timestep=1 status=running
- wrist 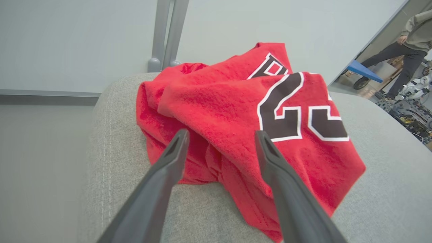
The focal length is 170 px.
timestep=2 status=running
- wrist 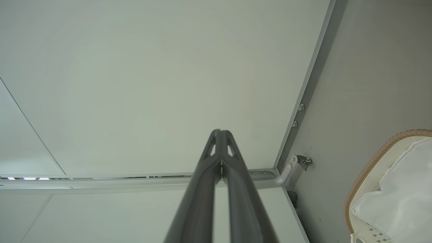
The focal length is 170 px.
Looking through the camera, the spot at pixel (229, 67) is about 62.0 cm away.
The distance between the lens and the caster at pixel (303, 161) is 72.4 cm.
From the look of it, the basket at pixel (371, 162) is 33.0 cm from the camera.
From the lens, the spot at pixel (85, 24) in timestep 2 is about 49.2 cm away.
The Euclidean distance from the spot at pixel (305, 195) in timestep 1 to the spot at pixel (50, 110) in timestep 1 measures 76.1 cm.
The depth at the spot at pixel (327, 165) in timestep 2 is 64.6 cm.
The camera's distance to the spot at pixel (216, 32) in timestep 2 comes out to 55.2 cm.
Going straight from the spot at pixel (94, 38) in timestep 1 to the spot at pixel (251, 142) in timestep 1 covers 54.2 cm.
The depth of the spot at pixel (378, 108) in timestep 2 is 44.9 cm.
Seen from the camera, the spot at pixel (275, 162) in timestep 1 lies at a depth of 8.0 cm.
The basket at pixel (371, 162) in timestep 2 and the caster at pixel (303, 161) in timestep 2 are 41.0 cm apart.
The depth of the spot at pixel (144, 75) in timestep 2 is 60.0 cm.
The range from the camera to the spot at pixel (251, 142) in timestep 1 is 12.3 cm.
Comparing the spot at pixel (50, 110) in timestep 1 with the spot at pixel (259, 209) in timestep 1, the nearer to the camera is the spot at pixel (259, 209) in timestep 1.
